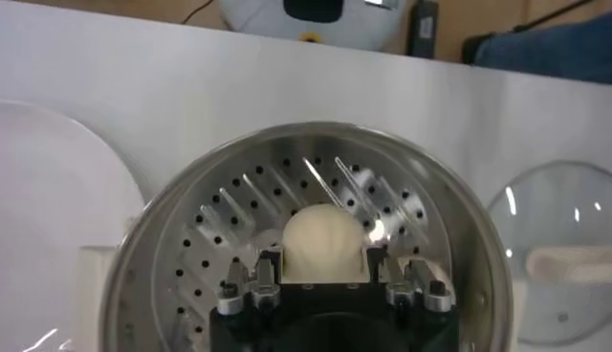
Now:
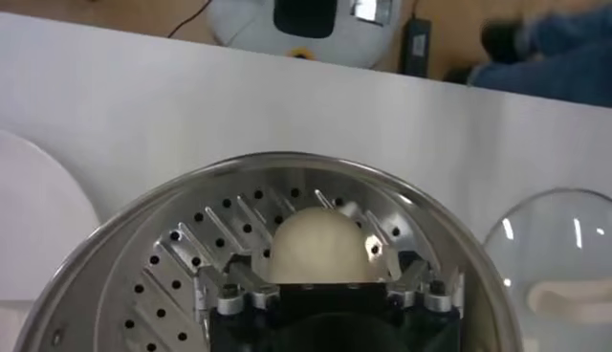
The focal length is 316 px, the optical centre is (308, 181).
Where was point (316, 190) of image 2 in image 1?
[336, 158]
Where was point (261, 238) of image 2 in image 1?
[288, 200]
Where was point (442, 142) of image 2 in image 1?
[448, 118]
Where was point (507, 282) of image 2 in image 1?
[508, 253]
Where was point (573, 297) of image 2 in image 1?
[568, 260]
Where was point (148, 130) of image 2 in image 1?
[179, 111]
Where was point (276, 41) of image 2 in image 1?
[287, 26]
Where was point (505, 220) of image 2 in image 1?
[508, 189]
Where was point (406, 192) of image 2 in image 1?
[417, 157]
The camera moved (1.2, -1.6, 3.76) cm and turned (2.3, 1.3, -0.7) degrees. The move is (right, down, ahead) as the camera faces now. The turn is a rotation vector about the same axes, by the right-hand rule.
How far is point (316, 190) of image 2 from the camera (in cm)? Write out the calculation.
Match in image 1: (336, 158)
Lens distortion: small
Without the rotation = (336, 158) rotated by (-2.3, -1.3, 0.7) degrees = (329, 171)
Parallax in y = 171 - 190 = -19 px
Pixels from centre = 171 - 181 = -10 px
Depth = (focal length · move down - pixels from centre · move ahead) / parallax = (316 · (-1.6) - (-10) · 3.76) / (-19) = (-505.6 - (-37.6)) / (-19) = -468 / (-19) = 24.6 cm
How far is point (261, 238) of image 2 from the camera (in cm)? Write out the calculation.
Match in image 1: (288, 200)
Lens distortion: small
Without the rotation = (288, 200) rotated by (-2.3, -1.3, 0.7) degrees = (280, 213)
Parallax in y = 213 - 238 = -25 px
Pixels from centre = 213 - 181 = 32 px
Depth = (focal length · move down - pixels from centre · move ahead) / parallax = (316 · (-1.6) - 32 · 3.76) / (-25) = (-505.6 - 120.32) / (-25) = -625.92 / (-25) = 25.0 cm
